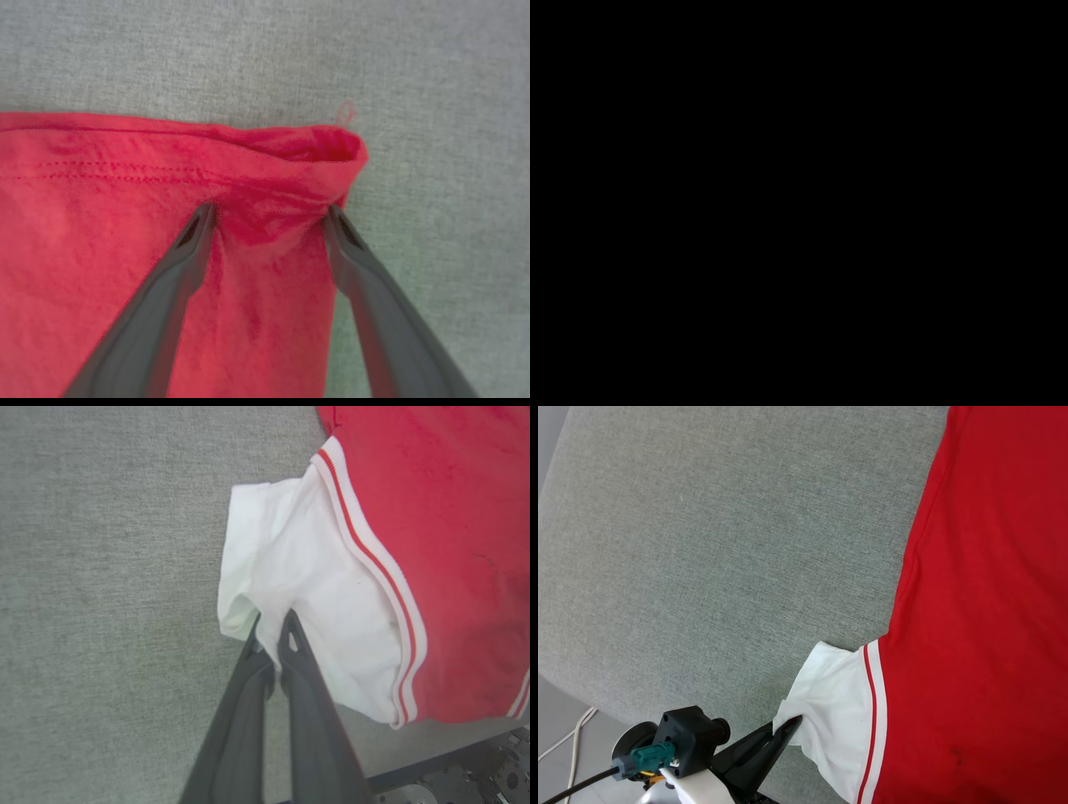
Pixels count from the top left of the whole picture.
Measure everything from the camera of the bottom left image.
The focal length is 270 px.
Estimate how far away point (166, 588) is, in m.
0.128
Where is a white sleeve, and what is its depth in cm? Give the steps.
Position in the image: (296, 566)
Opposite edges: (234, 486), (354, 710)
Size in pixels = √((354 − 234)² + (710 − 486)²) = 254 px
True size ≈ 12.7 cm
Depth = focal length × true size / size in pixels = 270 × 12.7 / 254 = 13.5 cm
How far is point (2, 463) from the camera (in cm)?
11.3
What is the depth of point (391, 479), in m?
0.153
